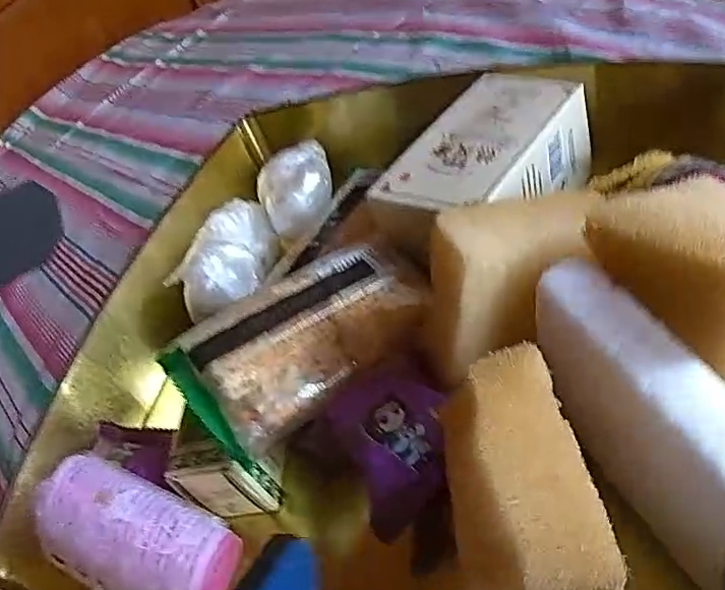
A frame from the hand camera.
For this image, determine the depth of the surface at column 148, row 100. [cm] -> about 58.7 centimetres
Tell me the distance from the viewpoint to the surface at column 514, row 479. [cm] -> about 11.1 centimetres
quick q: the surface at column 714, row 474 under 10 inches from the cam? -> yes
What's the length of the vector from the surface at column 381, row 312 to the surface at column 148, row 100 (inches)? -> about 18.8 inches
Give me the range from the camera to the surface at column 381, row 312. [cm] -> about 21.8 centimetres
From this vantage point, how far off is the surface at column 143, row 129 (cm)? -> about 53.3 centimetres
